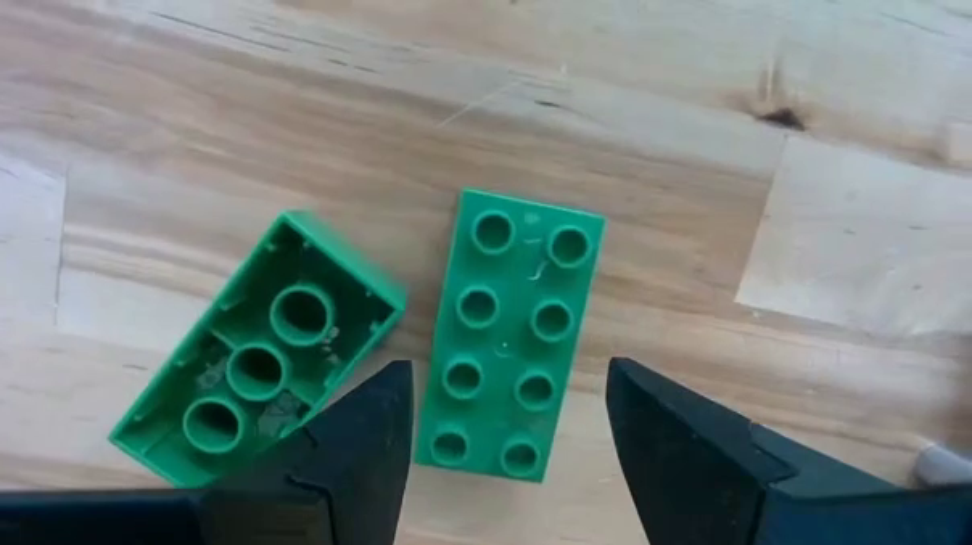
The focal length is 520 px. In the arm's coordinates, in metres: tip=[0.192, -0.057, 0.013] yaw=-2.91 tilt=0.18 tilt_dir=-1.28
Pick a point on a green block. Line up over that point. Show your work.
Green block: at (527, 243)
Spot straight below the gripper: (514, 368)
Offset right in the image ≈ 0.002 m
Offset up in the image ≈ 0.027 m
Image right, in the arm's axes = (cos(yaw), sin(yaw)) = (cos(-2.91), sin(-2.91)) = (-0.973, -0.230)
Image up, in the arm's axes = (-sin(yaw), cos(yaw)) = (0.230, -0.973)
Move = offset right × image right + offset up × image up = 0.002 × (-0.973, -0.230) + 0.027 × (0.230, -0.973) = (0.004, -0.027) m
Goal = tip + move = (0.192, -0.057) + (0.004, -0.027) = (0.196, -0.084) m
Distance to move = √(0.004² + (-0.027)²) = 0.027 m
Lined up already (within 0.02 m)? 0.027 ≥ 0.02, so no
